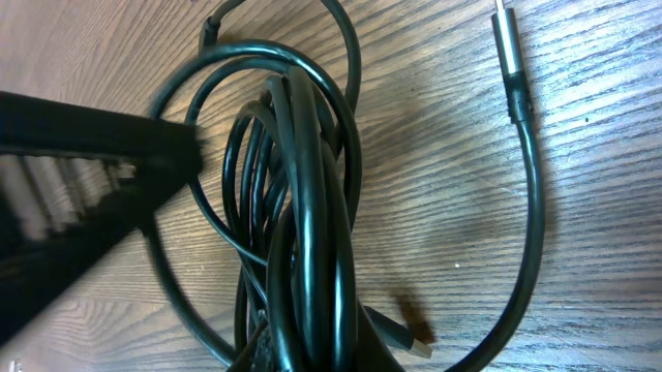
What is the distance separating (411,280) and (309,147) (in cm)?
10.7

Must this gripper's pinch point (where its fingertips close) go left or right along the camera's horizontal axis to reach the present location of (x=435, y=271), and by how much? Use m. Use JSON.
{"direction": "right", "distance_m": 0.048}

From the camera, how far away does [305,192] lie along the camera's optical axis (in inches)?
2.64

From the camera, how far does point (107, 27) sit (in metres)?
0.35

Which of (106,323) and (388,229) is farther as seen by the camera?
(106,323)

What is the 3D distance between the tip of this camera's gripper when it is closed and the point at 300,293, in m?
0.04

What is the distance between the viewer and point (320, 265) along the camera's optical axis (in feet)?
0.21

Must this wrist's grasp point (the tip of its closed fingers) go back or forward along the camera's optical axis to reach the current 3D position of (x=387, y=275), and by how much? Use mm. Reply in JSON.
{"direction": "forward", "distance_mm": 67}

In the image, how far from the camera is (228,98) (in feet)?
0.75

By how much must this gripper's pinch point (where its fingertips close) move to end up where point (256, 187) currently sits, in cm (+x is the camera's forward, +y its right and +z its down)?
(3.1, -2.7, -3.4)

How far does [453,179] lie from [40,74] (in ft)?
2.09

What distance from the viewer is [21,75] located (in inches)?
22.92

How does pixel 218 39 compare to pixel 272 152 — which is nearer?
pixel 272 152

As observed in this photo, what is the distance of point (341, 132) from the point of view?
102 millimetres

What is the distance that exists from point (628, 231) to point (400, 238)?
0.08m

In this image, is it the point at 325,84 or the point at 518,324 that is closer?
the point at 325,84

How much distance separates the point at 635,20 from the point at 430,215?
9.3 cm

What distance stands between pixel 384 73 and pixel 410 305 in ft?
0.36

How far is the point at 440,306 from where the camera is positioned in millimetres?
147

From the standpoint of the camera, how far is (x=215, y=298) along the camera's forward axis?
9.90 inches

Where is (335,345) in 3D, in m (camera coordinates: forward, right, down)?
(0.063, 0.001, 0.030)

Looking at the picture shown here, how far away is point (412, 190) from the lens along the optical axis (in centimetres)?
15.2

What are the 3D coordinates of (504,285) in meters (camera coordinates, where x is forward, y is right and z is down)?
(0.131, 0.069, 0.040)

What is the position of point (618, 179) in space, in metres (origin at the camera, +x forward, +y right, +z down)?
(0.108, 0.094, -0.002)

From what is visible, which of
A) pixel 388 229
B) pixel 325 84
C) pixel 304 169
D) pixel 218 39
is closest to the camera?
pixel 304 169

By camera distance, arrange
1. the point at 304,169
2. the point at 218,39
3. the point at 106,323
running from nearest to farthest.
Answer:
the point at 304,169, the point at 218,39, the point at 106,323

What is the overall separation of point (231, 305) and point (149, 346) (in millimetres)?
156
